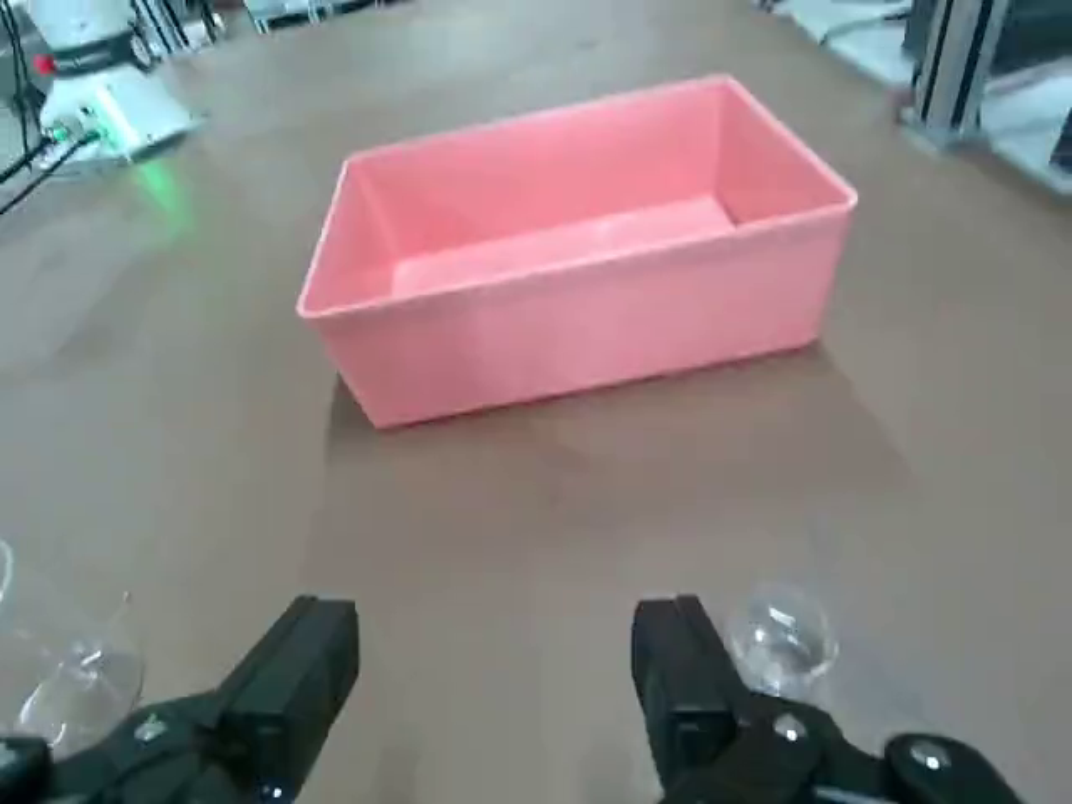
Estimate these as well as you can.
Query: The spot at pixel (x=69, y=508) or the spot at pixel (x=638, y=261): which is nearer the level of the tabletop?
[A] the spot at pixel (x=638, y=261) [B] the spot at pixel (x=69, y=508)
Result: B
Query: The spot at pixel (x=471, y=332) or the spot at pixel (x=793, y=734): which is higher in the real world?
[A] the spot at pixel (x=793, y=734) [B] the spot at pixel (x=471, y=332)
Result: A
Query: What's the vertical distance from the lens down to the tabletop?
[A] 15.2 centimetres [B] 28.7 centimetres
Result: B
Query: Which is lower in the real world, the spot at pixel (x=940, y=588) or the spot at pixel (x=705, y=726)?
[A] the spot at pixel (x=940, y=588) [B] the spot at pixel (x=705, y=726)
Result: A
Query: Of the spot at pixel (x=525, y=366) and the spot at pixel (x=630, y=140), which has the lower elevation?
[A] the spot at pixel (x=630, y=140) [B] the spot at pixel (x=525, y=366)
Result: B
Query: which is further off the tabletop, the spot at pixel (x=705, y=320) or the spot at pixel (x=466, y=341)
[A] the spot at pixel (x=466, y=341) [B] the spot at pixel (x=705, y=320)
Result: A
